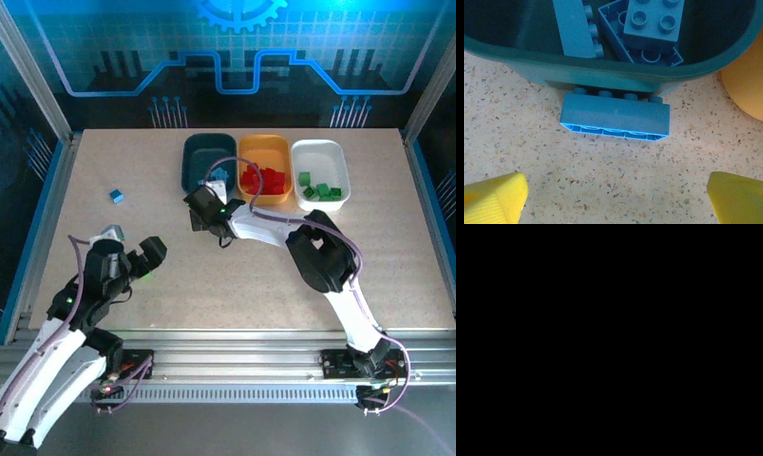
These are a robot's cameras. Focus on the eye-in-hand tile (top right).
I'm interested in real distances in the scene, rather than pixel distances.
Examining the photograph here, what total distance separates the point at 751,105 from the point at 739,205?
7.9cm

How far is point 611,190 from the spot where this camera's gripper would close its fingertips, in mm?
37

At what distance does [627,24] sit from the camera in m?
0.105

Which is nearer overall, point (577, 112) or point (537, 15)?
point (577, 112)

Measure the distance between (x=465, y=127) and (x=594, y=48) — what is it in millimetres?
113

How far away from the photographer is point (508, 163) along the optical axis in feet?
0.421

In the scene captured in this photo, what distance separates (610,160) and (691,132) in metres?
0.064

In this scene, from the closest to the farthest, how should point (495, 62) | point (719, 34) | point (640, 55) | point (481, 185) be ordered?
point (481, 185)
point (719, 34)
point (640, 55)
point (495, 62)

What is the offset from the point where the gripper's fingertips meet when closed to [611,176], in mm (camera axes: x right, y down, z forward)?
(-3, 9, 35)

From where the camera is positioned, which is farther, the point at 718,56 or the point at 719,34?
the point at 719,34

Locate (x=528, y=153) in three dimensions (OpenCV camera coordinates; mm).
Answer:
(-61, 28, 130)

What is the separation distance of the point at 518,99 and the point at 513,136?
28 mm

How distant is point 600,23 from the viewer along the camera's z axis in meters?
0.137

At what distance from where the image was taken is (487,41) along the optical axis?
0.363 ft

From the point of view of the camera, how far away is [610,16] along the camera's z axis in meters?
0.137

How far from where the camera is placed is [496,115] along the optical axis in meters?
0.136

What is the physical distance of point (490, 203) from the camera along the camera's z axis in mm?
68

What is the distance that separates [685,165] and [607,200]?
0.060 m

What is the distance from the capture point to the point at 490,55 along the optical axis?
0.245 feet

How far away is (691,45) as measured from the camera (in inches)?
5.48

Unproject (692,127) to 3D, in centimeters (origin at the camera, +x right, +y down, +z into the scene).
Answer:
(5.9, 1.0, 13.7)

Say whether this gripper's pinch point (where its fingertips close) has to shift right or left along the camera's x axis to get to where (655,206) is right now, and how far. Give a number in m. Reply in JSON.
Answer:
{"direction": "right", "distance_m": 0.027}

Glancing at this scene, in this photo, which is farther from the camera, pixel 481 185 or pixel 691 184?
pixel 691 184

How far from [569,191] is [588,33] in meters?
0.106

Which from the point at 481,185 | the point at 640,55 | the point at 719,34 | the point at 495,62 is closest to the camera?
the point at 481,185

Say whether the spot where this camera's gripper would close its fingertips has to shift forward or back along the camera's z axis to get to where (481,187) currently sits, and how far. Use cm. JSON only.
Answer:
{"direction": "back", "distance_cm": 2.0}

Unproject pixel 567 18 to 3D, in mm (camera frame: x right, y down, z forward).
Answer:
(-30, -62, 117)
